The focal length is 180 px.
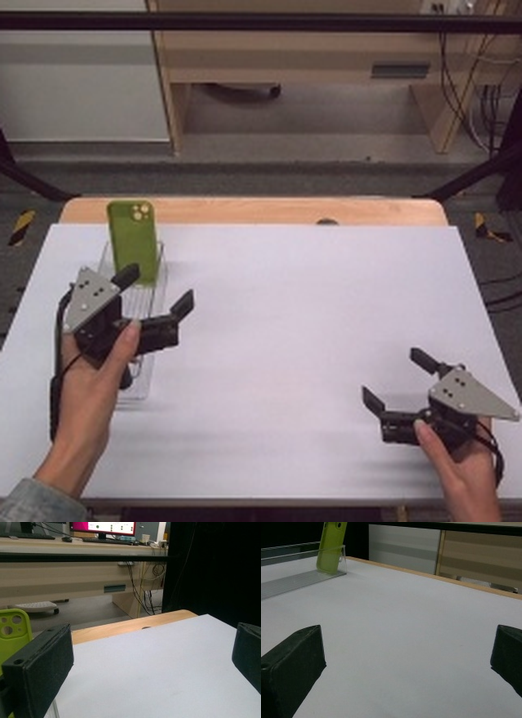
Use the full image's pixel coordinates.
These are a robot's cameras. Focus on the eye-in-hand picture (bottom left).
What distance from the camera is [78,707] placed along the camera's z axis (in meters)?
0.278

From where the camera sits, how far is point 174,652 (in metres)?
0.423

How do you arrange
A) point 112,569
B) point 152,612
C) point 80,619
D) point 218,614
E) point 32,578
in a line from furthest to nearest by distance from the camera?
point 152,612, point 80,619, point 112,569, point 218,614, point 32,578

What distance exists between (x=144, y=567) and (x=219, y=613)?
78.2 centimetres

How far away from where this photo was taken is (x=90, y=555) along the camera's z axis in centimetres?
105.8

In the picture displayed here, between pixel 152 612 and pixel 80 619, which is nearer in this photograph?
pixel 80 619

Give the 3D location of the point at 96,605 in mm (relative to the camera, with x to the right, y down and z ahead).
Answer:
(-412, -175, 2169)

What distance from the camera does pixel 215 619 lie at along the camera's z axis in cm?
60.7

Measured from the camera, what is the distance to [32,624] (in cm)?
168.4

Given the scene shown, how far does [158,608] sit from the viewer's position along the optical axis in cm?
212.0

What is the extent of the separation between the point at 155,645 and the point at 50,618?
1.630 meters

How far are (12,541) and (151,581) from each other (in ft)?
3.874

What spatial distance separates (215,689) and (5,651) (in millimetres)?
356

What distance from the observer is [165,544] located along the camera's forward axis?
174.2 centimetres

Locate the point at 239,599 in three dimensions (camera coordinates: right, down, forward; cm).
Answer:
(77.0, -14.7, 123.1)

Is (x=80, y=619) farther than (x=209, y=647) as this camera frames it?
Yes

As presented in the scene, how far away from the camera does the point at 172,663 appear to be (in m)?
0.389
